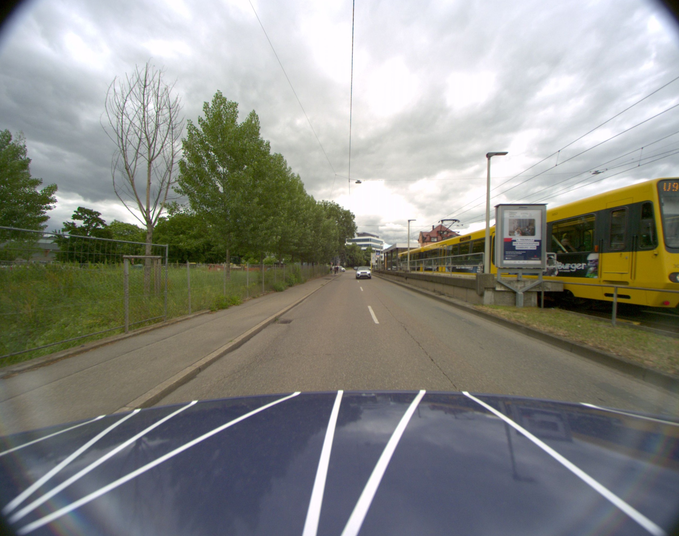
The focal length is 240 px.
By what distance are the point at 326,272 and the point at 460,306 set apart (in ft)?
114

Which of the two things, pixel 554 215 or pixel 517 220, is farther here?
pixel 554 215

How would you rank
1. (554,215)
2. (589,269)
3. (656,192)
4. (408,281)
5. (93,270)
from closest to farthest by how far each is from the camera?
(656,192) < (589,269) < (554,215) < (93,270) < (408,281)

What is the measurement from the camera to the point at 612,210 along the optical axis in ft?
20.9

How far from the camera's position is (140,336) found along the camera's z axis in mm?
5490

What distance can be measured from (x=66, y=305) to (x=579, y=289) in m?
15.5

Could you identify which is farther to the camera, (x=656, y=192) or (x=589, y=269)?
(x=589, y=269)

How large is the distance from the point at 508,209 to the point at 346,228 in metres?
54.1

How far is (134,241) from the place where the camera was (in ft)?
216

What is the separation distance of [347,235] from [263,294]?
53035 millimetres

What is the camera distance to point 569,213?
7626 millimetres

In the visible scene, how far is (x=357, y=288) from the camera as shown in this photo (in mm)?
17873

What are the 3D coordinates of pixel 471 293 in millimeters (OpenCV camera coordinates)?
(4711, 923, 8694)

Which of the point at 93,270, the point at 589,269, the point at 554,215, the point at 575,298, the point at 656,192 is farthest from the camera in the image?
the point at 93,270

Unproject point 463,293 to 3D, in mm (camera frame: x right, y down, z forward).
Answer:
(4757, 987, 9341)

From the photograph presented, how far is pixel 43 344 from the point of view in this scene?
6.28 meters

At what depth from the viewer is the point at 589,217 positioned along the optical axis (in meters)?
6.95

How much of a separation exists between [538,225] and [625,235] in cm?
184

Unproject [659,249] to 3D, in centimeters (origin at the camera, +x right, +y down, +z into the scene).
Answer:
(770, -44, 581)

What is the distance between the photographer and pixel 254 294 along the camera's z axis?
12078 mm

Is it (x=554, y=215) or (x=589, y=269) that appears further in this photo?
(x=554, y=215)

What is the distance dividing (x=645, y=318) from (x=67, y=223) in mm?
68273

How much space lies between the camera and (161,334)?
593 centimetres
